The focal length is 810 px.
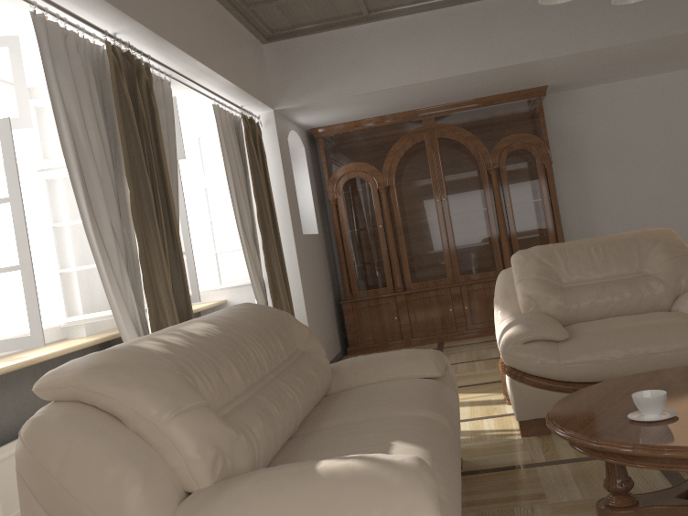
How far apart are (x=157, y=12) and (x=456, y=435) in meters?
2.67

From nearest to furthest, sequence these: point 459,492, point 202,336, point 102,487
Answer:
point 102,487 < point 459,492 < point 202,336

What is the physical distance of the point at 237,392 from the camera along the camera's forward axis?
2521 millimetres

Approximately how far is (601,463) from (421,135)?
5004 mm

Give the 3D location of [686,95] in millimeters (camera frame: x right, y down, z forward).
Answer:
(3464, -1642, 8161)

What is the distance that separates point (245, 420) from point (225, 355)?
0.29 metres

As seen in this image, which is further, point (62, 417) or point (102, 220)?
point (102, 220)

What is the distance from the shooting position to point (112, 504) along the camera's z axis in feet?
6.25

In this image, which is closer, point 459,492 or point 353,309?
point 459,492

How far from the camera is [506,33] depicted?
21.1 feet

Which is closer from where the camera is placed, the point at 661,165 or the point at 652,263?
the point at 652,263

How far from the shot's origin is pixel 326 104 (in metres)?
6.89

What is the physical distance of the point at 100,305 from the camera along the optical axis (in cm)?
504

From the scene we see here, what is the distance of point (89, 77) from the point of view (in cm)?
366

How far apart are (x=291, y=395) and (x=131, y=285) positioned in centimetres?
121

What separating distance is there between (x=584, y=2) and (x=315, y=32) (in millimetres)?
2154

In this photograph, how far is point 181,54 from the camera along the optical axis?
457cm

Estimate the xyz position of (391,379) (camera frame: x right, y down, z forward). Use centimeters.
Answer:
(21, 53, 356)

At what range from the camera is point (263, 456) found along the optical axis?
2336 millimetres

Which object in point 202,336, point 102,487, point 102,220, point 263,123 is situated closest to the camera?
point 102,487

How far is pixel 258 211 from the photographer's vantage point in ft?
20.1

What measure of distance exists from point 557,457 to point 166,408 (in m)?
2.17

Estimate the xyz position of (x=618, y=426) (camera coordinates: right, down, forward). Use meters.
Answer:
(0.84, 0.52, 2.51)
